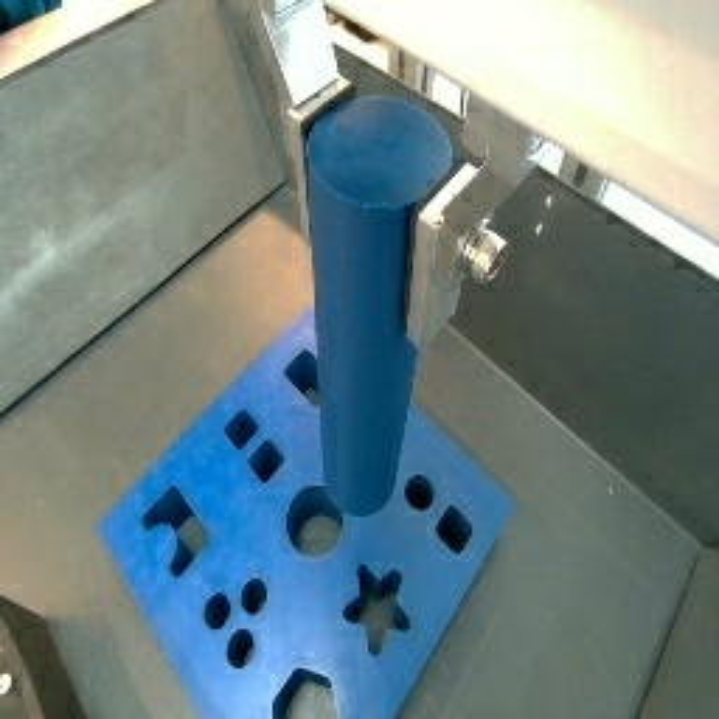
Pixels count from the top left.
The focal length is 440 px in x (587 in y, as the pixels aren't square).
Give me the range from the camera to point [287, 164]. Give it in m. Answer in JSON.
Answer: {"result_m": 0.573}
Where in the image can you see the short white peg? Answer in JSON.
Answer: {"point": null}
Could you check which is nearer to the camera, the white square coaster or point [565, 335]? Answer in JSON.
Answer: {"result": null}
